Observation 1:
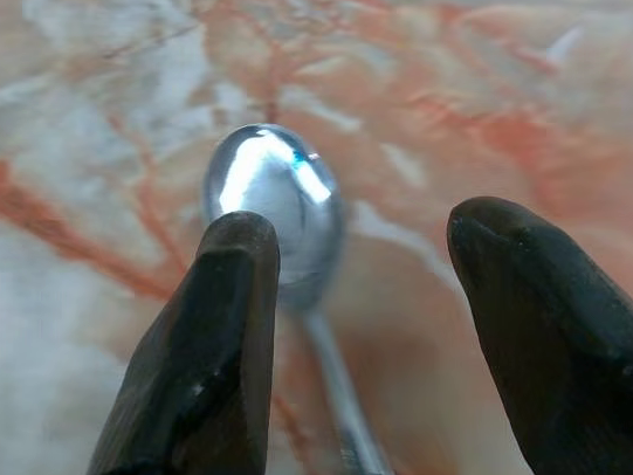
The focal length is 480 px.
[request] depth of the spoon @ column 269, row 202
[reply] around 139 mm
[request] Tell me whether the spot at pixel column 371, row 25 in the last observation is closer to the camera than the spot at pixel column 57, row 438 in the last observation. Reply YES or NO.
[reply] NO
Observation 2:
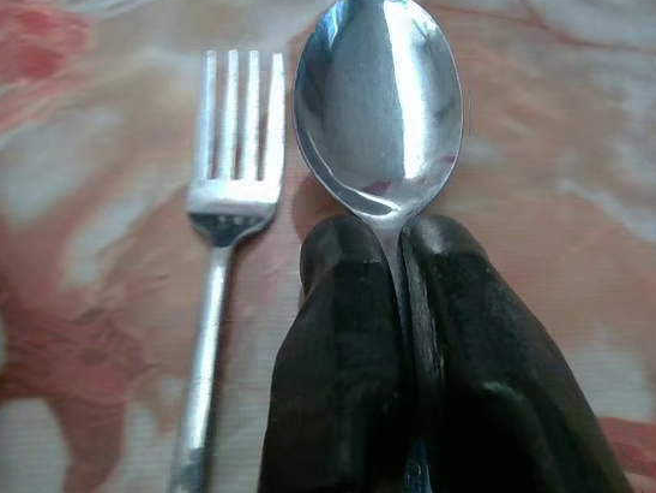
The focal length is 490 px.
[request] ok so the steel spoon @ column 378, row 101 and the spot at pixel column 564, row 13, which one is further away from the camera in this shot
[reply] the spot at pixel column 564, row 13
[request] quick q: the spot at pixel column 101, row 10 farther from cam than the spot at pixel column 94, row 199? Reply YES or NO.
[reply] YES
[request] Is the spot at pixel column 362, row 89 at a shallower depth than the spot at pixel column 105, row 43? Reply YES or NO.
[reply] YES
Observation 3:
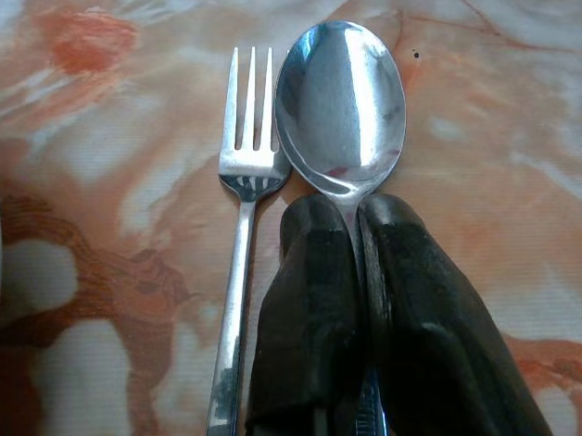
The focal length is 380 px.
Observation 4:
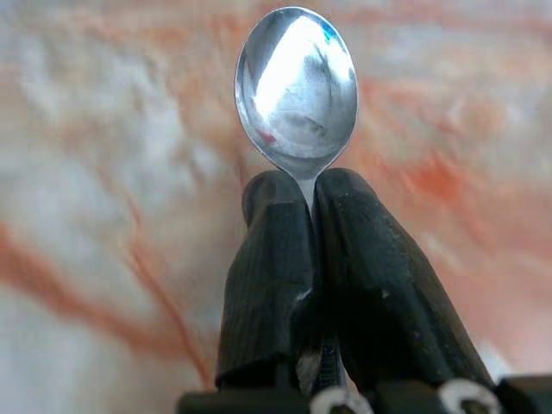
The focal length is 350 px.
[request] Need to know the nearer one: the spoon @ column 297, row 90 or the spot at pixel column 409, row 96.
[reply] the spoon @ column 297, row 90
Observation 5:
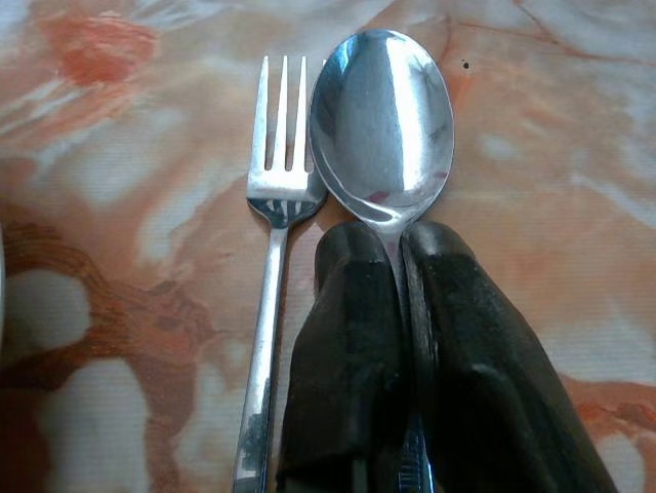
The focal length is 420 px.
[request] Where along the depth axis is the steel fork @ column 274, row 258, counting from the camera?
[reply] around 102 mm
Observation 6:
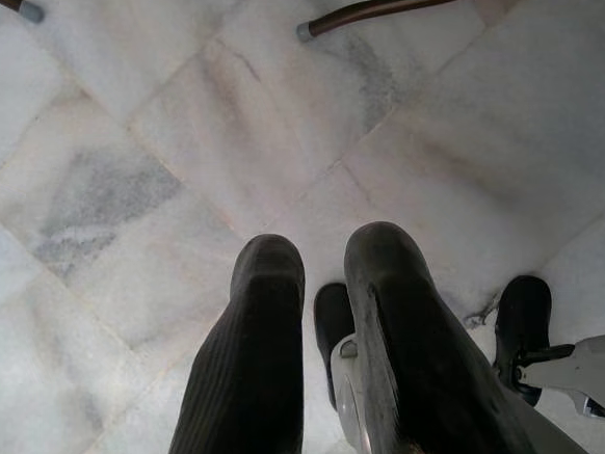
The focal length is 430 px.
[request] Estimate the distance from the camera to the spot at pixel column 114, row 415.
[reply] around 652 mm
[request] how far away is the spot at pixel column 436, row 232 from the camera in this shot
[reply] around 647 mm
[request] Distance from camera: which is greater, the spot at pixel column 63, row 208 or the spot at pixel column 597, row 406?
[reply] the spot at pixel column 63, row 208
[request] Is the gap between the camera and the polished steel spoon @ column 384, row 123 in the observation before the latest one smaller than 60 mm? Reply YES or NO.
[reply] NO
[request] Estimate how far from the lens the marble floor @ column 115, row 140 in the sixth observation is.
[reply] around 662 mm
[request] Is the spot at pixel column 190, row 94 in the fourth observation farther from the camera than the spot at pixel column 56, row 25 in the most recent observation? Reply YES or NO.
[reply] NO
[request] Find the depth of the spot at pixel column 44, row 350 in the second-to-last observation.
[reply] around 94 mm
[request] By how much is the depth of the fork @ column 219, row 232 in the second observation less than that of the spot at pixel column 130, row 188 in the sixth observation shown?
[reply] 546 mm
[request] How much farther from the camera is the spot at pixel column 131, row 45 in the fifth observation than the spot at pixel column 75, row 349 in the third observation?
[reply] 66 mm
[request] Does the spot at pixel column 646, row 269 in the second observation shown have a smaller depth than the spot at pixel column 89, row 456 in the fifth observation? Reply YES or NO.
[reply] NO
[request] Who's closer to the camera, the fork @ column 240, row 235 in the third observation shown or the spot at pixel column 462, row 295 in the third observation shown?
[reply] the spot at pixel column 462, row 295 in the third observation shown
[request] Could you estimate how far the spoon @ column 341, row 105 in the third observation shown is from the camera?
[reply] around 121 mm
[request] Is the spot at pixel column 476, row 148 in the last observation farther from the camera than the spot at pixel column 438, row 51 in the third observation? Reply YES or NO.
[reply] YES
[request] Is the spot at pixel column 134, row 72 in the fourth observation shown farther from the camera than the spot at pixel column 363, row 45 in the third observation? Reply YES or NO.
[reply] YES
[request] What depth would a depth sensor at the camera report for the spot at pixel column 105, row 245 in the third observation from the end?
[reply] around 127 mm
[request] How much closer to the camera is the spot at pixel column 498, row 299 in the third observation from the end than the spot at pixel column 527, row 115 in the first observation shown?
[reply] 59 mm
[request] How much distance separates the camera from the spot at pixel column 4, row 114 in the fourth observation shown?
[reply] around 175 mm
